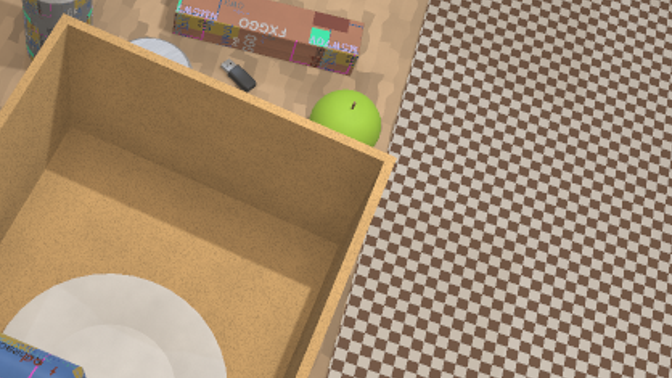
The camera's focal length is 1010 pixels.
(1) So how far away from us is the box at 267,28 in this picture? (Unit: inches)
Solution: 40.3 inches.
(2) How far away from the viewer does the spot at 309,29 sit? (Unit: inches)
Solution: 40.6 inches.
(3) So how far away from us is the spot at 89,132 in this picture? (Unit: inches)
Solution: 37.8 inches.
(4) Distance of the spot at 127,123 from the lens? (Unit: inches)
Solution: 36.2 inches.
(5) If I'm looking through this camera, how far away is the spot at 298,180? (Unit: inches)
Solution: 35.3 inches.
(6) Out of the spot at 193,20 and the spot at 262,134, which one is the farther away?
Solution: The spot at 193,20.
(7) The spot at 110,224: less than 10 inches from camera? Yes or no?
Solution: No.
